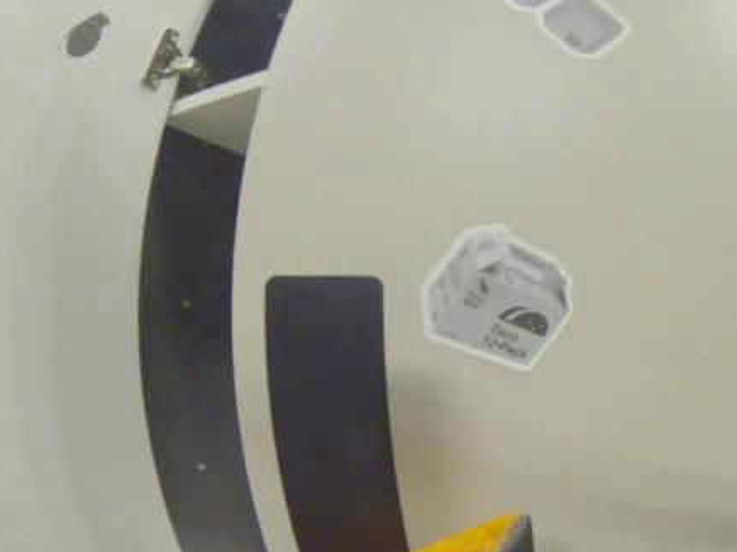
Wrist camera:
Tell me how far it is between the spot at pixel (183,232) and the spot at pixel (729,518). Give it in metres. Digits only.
0.475
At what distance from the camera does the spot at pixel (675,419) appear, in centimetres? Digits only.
18.5
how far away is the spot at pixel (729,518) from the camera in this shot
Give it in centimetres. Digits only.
16.9
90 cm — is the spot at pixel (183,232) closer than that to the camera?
Yes
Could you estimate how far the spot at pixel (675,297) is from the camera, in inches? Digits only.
7.5
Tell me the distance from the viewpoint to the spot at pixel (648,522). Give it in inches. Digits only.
7.2
